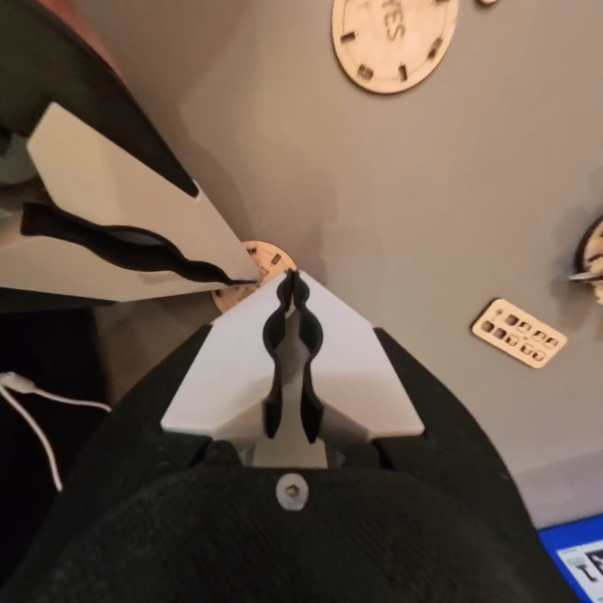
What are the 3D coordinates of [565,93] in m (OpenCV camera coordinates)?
(0.121, -0.096, 0.131)

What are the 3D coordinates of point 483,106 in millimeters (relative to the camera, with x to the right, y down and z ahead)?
(86, -92, 133)

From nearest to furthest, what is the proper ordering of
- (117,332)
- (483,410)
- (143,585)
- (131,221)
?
(143,585) → (131,221) → (117,332) → (483,410)

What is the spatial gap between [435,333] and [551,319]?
0.067 metres

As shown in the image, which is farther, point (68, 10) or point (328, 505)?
point (68, 10)

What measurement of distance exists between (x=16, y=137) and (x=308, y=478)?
0.347 ft

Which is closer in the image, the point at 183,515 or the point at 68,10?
the point at 183,515

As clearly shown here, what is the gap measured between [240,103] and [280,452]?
22.1 centimetres

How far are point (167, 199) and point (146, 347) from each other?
0.122 meters

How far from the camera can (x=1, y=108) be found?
5.9 cm

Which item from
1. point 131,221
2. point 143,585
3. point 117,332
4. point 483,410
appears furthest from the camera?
point 483,410

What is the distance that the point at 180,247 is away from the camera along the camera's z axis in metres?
0.105

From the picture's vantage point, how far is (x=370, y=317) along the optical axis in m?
0.171

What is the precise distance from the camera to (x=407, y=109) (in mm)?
133

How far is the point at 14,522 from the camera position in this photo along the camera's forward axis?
0.447 ft

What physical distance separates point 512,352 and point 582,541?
0.171m

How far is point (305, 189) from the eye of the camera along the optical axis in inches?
5.74

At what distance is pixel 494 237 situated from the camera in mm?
154

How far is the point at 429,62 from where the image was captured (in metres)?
0.125

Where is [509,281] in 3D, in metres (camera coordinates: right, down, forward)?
(0.118, -0.012, 0.163)

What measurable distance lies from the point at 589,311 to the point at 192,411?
22.1 cm

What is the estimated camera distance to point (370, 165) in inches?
5.58

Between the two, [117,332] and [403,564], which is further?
[117,332]
